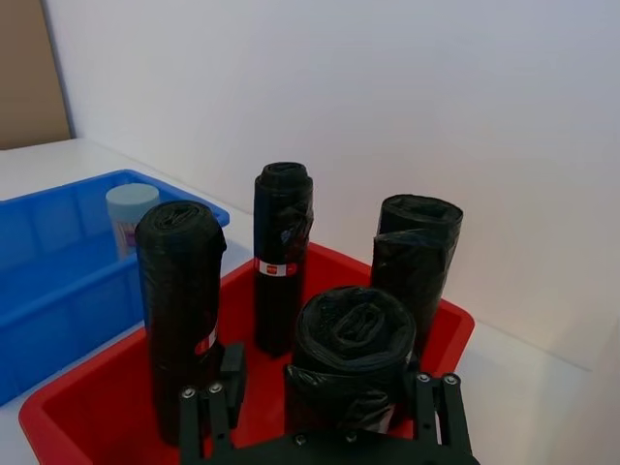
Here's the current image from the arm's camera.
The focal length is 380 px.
> From the camera's point of view, which is nearer: point <98, 451> or point <565, 238>?
point <98, 451>
> Relative to point <159, 283>, how far back does point <449, 211> sit?
39mm
> I'm wondering how far point <123, 321> is from point <98, 451>.
116mm
> From the camera, how far is point <297, 270>?
287mm
